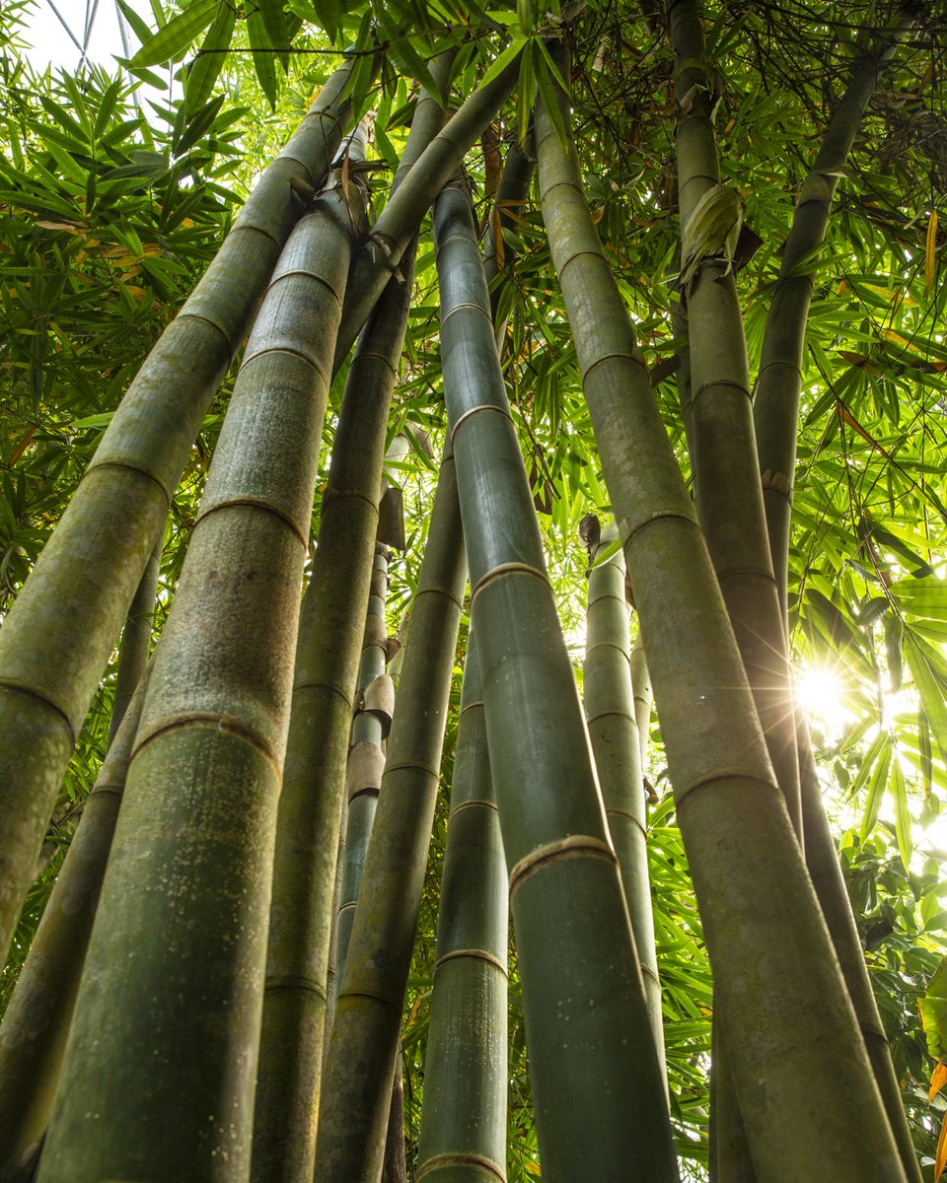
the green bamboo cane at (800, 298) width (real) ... 0.10 m
